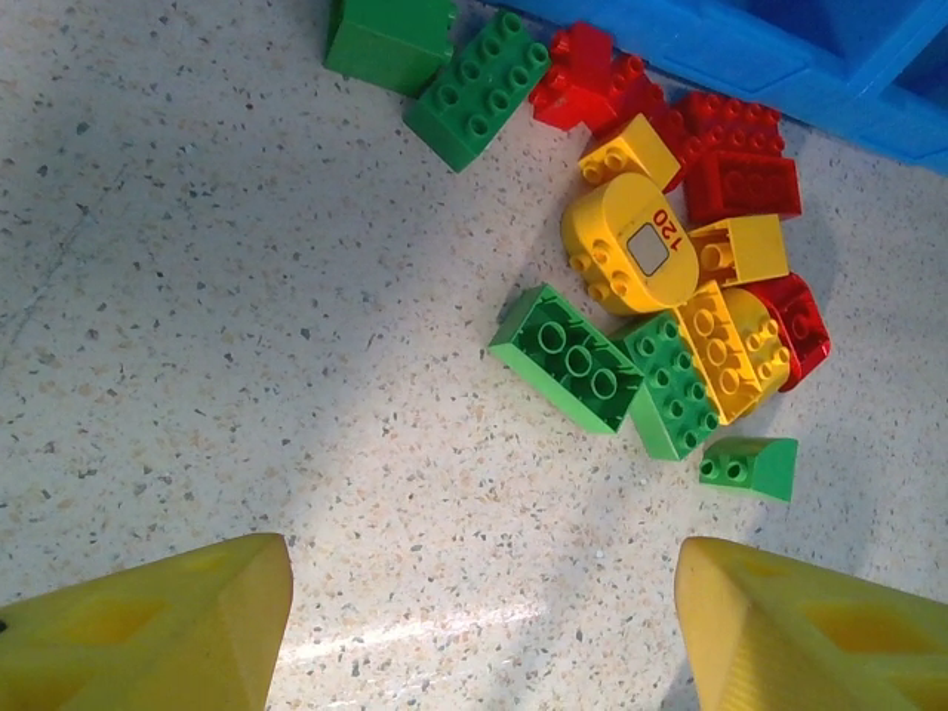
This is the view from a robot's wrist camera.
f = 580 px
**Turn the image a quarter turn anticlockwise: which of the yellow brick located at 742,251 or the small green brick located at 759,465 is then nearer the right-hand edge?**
the small green brick

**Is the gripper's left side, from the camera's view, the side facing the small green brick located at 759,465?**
no

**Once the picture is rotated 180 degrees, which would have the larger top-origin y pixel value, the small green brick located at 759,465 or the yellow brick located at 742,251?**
the yellow brick

